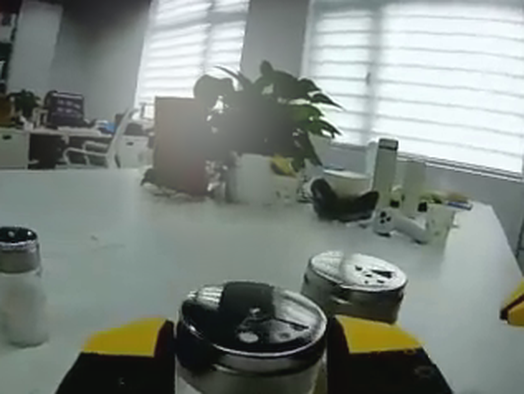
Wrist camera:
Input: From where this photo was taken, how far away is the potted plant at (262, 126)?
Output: 0.84 m
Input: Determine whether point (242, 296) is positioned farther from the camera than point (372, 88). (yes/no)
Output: no
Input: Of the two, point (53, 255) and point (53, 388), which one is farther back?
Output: point (53, 255)
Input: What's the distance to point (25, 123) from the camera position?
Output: 2.31 m
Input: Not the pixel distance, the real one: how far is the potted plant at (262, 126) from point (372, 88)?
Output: 1.73 m
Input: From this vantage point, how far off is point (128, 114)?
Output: 2.44 m
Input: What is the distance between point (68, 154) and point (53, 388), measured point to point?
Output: 2.36 m
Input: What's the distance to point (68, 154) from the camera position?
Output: 2.16 m
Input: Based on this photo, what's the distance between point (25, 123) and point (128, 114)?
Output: 0.92 m
